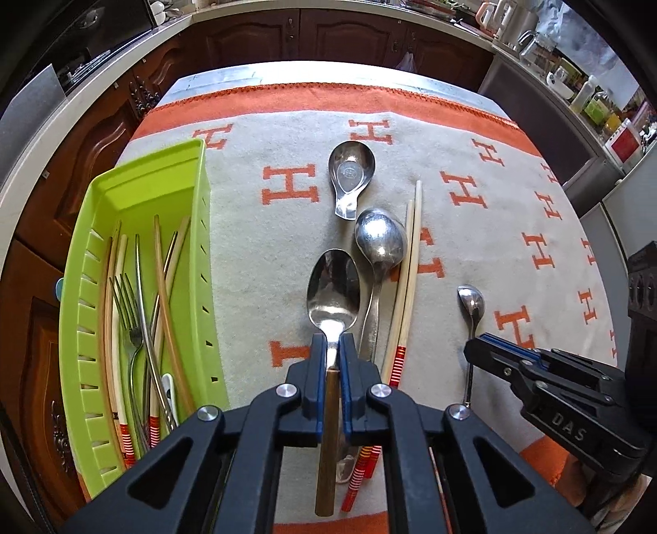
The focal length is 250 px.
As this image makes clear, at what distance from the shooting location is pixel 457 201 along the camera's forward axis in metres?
0.21

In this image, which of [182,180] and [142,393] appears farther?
[182,180]

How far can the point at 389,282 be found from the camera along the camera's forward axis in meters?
0.17

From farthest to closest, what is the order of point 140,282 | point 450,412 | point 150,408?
point 140,282 → point 150,408 → point 450,412

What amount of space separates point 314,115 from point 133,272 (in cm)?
24.1

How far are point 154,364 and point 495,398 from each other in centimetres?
24.3

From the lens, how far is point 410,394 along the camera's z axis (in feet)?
0.48

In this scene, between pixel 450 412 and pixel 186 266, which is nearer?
pixel 450 412

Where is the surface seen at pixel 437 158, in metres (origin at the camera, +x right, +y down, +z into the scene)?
(0.120, -0.132, 0.234)

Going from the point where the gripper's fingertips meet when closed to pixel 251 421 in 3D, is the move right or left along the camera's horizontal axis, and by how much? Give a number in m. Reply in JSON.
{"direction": "left", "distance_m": 0.022}

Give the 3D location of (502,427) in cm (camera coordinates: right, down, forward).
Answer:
(13.9, 11.8, 13.8)

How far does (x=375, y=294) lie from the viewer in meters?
0.17

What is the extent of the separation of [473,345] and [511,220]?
0.540 ft

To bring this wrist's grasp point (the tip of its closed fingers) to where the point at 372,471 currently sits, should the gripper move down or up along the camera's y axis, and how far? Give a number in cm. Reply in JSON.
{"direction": "down", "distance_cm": 8.6}

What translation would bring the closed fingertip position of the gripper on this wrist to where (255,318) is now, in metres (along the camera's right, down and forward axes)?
(-0.046, -0.009, 0.027)

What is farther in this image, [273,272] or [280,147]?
[280,147]

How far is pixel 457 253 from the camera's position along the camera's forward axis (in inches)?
7.50

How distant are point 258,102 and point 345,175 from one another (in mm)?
170

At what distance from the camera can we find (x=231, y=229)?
0.588 ft

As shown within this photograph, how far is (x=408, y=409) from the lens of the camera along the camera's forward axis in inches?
2.73

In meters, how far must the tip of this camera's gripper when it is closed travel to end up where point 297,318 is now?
0.04

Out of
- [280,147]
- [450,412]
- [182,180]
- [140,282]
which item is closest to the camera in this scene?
[450,412]

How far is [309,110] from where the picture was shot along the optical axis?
24.5 cm

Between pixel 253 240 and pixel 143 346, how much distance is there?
11.2 cm

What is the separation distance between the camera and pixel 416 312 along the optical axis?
0.552ft

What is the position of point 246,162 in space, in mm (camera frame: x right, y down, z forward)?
(-73, -106, 206)

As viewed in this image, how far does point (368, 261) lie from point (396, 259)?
21 mm
